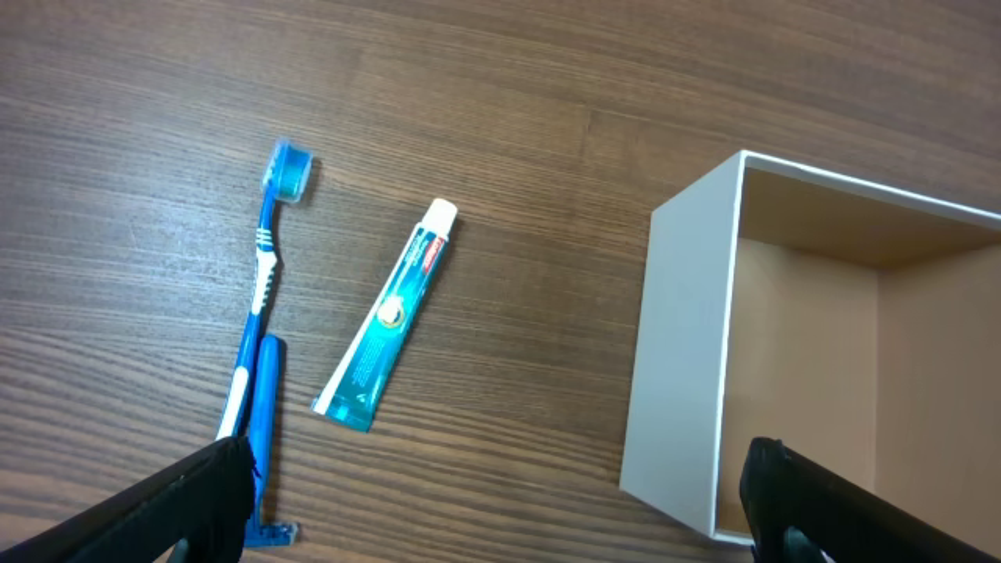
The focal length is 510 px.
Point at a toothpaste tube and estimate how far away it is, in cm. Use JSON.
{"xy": [346, 404], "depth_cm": 29.1}
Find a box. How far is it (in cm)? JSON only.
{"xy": [818, 343], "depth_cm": 35.3}
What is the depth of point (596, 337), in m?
0.329
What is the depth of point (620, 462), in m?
0.316
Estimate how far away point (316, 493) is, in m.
0.285
